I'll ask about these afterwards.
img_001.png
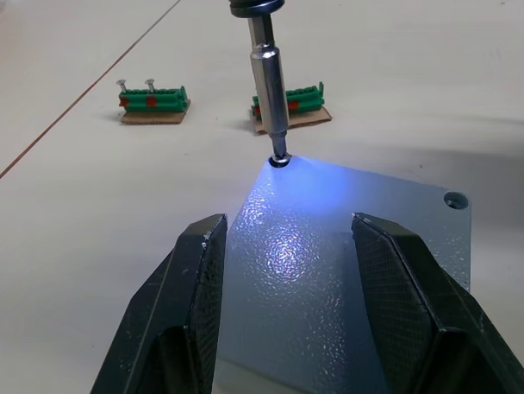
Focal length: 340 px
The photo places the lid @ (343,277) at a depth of 9.5 centimeters.
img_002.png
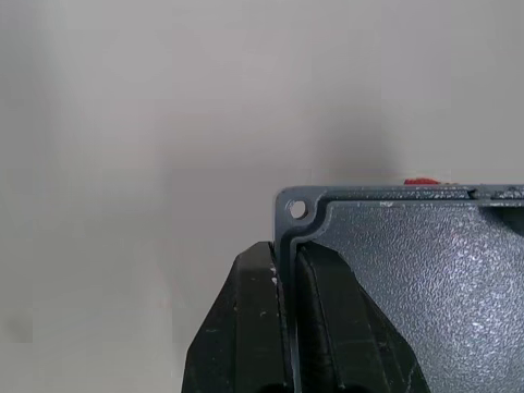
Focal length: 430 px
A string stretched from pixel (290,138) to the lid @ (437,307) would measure 6.9 centimeters.
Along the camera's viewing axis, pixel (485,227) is 10.0 centimeters out.
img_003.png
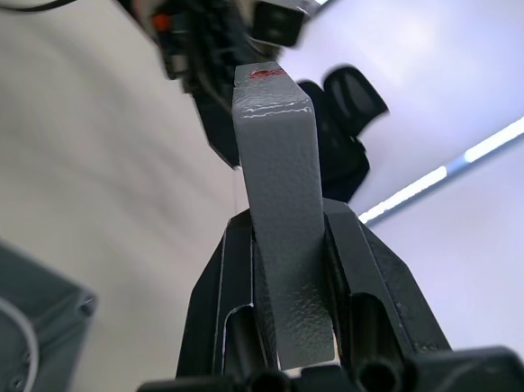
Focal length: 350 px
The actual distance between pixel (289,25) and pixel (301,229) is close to 21.6 centimeters.
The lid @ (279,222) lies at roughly 7.7 centimeters from the camera.
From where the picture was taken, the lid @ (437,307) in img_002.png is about 10.0 centimeters away.
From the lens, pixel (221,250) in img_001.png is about 9.4 centimeters away.
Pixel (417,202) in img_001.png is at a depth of 11.2 centimeters.
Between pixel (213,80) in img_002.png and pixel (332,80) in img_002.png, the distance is 3.9 centimeters.
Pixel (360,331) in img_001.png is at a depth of 8.3 centimeters.
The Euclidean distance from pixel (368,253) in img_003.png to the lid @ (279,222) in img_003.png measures 2.0 centimeters.
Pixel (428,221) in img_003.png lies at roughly 93.9 centimeters from the camera.
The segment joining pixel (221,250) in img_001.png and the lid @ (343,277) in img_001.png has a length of 3.4 centimeters.
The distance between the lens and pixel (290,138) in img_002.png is 14.3 centimeters.
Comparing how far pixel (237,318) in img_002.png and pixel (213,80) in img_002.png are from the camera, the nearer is pixel (237,318) in img_002.png.
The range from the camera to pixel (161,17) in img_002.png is 14.4 centimeters.
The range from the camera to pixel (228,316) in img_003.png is 6.3 centimeters.
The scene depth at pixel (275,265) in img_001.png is 10.1 centimeters.
